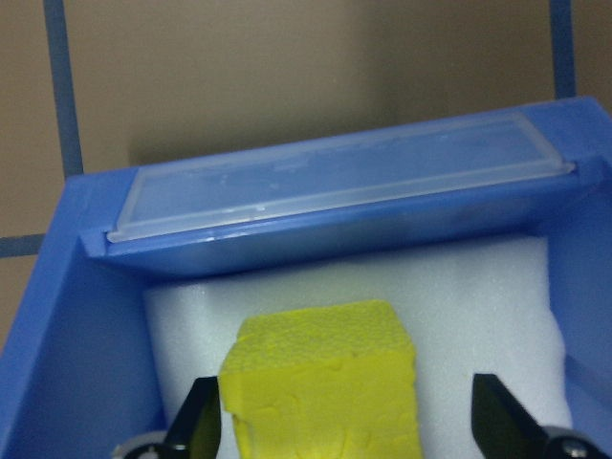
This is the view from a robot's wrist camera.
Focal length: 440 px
Is the camera more than 40 centimetres away from pixel (54, 165)? Yes or no? No
How far is pixel (112, 162) from me, looking through this camera (cm)? A rough figure will do. Use a full sentence. The estimated depth of pixel (112, 162) from the camera is 22 centimetres.
Please determine how far apart pixel (413, 32) and pixel (54, 165) are. Give it in cm. A rough figure will do. Use a full sentence. The actual distance between pixel (413, 32) and pixel (54, 165) is close to 19 centimetres.
Between pixel (103, 26) and pixel (417, 61), how far is it (cm)? A rough figure will do. Use a full sentence. The 3D distance between pixel (417, 61) and pixel (103, 26) comes to 15 centimetres.
Distance, pixel (89, 124) to pixel (112, 162) (cm)? A rough figure will do. Use a full sentence. distance from pixel (89, 124) to pixel (112, 162) is roughly 2 centimetres
does the camera sit more than 13 centimetres from pixel (417, 61)
Yes or no? Yes
How far away does pixel (89, 124) sit from the point where this was shot (cm)? A rough figure will do. Use a full sentence. Seen from the camera, pixel (89, 124) lies at a depth of 22 centimetres.
